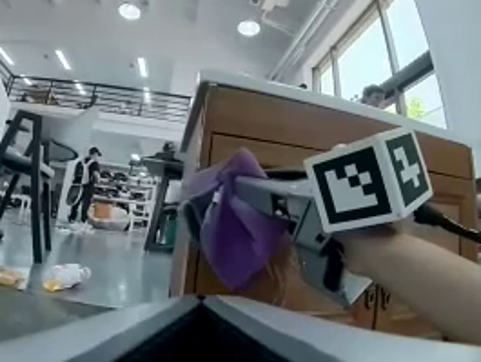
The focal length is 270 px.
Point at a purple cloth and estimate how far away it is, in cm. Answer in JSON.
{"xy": [240, 239], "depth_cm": 33.1}
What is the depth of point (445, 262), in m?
0.158
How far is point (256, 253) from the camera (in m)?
0.325
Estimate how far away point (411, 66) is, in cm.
342.2
